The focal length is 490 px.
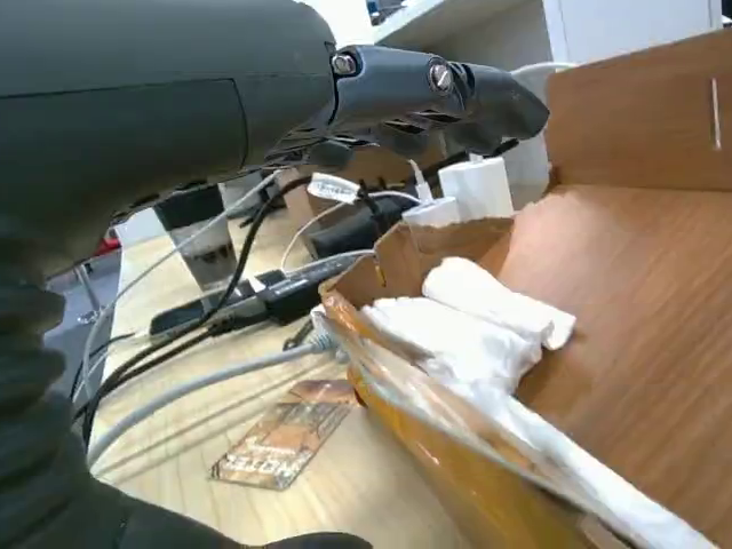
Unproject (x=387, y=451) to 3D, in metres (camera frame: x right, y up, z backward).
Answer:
(0.010, -0.083, -0.229)

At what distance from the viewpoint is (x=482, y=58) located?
26.50 inches

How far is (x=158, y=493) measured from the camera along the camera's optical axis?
0.258 metres

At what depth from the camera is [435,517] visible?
0.183 m

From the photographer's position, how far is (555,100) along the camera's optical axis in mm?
253

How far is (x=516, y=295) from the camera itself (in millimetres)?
210

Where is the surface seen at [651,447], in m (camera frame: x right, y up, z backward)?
(0.080, -0.049, -0.130)

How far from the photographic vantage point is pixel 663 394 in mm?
140

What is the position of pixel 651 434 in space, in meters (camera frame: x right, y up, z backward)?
(0.082, -0.046, -0.133)

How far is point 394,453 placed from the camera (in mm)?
225

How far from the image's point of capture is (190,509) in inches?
9.36

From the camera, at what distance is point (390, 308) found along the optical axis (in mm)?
243
